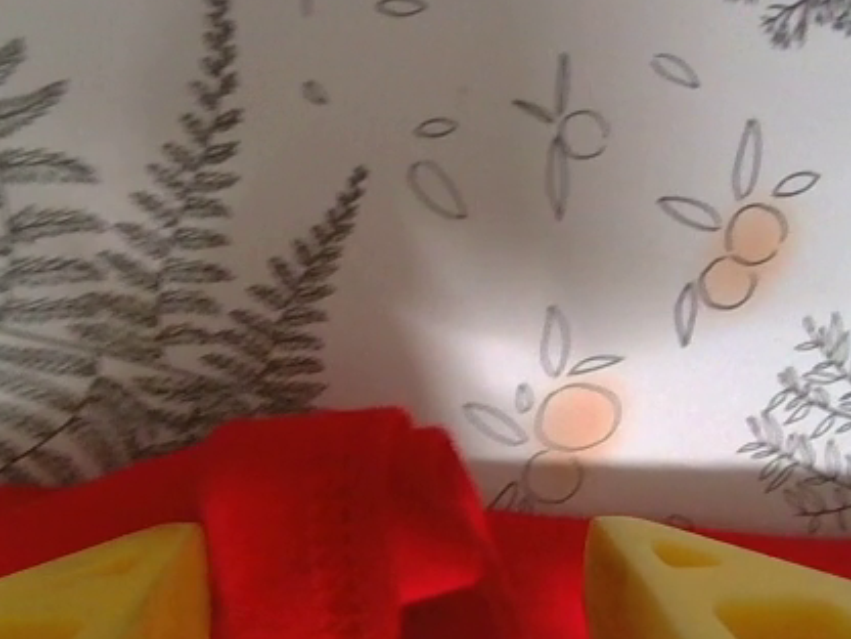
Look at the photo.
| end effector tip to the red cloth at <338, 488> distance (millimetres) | 10 |
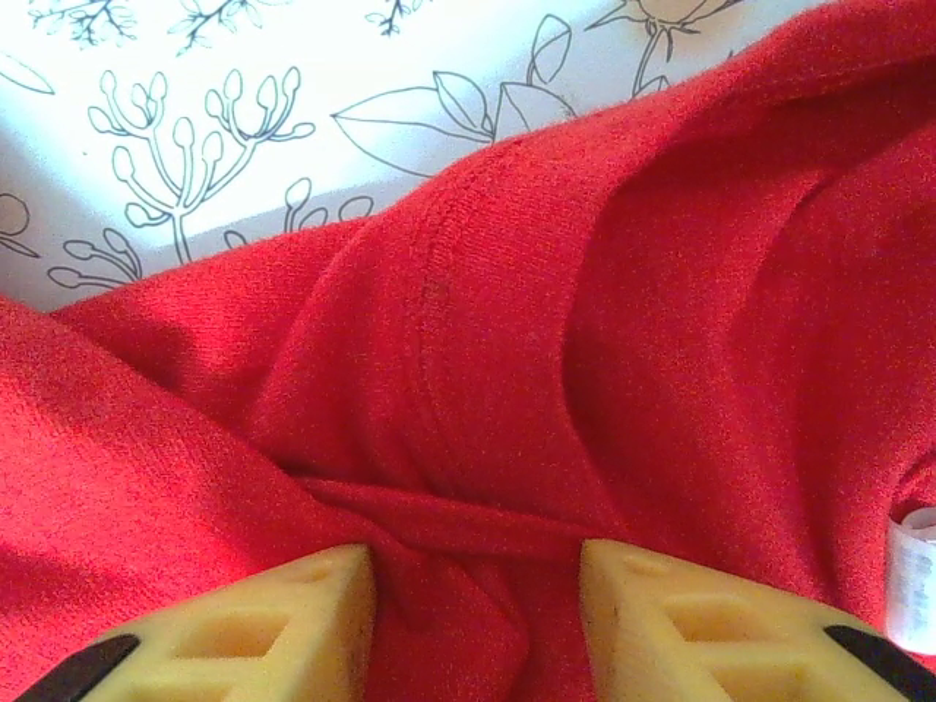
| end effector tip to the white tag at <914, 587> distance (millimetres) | 67 |
